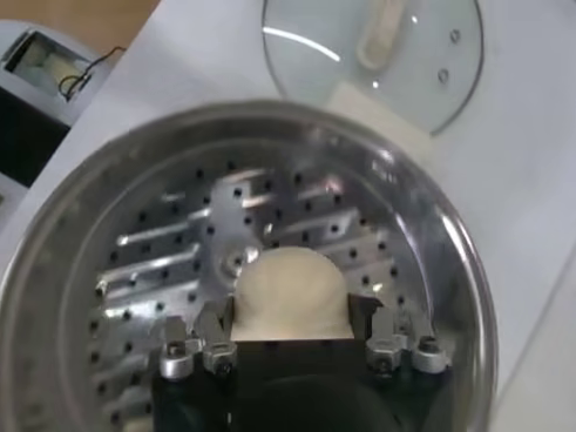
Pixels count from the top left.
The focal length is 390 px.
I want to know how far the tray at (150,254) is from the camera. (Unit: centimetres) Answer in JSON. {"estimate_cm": 29.4}
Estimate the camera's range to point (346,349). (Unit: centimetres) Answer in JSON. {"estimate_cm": 16.6}
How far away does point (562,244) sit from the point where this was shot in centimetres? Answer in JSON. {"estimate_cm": 49.7}
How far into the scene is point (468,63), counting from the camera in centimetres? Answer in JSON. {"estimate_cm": 50.1}
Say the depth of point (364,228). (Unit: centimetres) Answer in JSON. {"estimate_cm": 30.9}
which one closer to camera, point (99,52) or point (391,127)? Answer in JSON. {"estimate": "point (391,127)"}
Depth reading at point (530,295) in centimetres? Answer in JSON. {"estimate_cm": 48.5}
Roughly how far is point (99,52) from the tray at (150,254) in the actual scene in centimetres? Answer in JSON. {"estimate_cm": 105.0}
